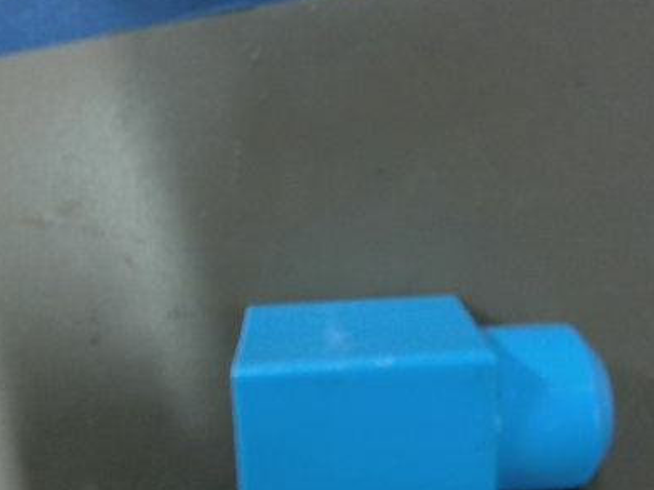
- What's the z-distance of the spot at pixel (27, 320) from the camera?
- about 138 mm
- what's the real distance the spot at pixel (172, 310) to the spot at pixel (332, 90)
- about 47 mm
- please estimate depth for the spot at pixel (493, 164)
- about 133 mm
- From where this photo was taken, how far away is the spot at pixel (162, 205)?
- about 134 mm
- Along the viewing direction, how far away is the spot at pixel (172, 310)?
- about 138 mm
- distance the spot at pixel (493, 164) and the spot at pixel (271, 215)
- about 39 mm
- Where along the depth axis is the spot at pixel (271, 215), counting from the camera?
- about 134 mm
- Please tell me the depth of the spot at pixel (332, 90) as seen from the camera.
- about 130 mm
